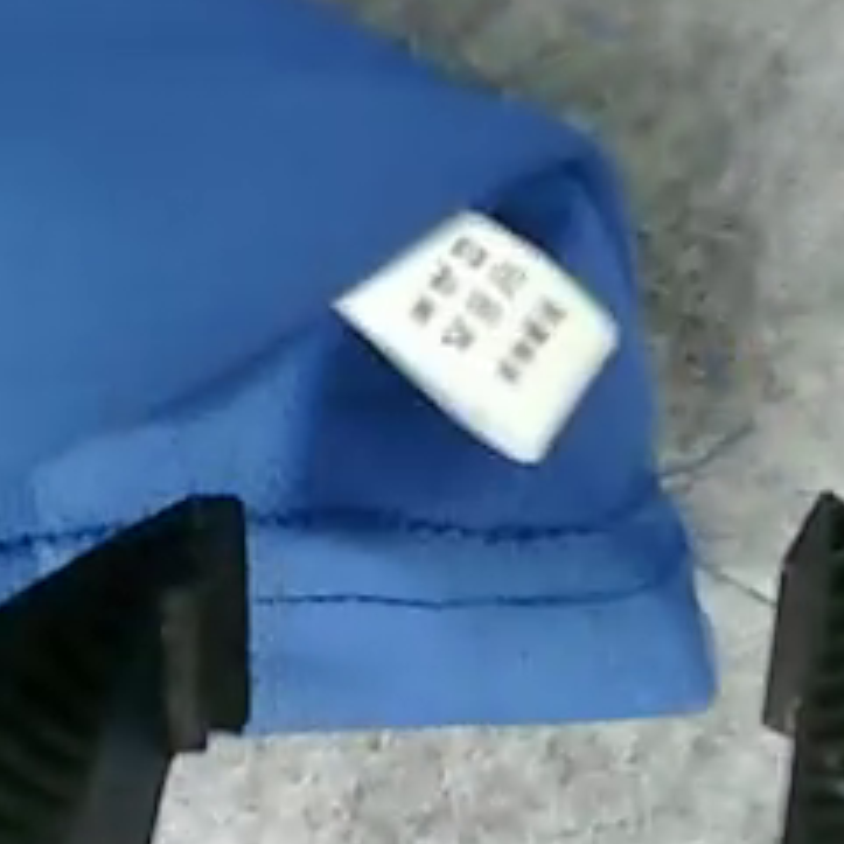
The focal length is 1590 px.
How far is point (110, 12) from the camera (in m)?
0.114
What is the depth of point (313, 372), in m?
0.131
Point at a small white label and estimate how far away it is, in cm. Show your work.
Location: (481, 334)
Opposite edges: (408, 252), (575, 407)
Size in pixels = sqrt((575 - 408)**2 + (407 - 252)**2) = 228 px
True size ~ 1.6 cm
Distance from the camera = focal length * true size / size in pixels = 1590 * 1.6 / 228 = 11.2 cm
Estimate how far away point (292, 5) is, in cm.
11.7
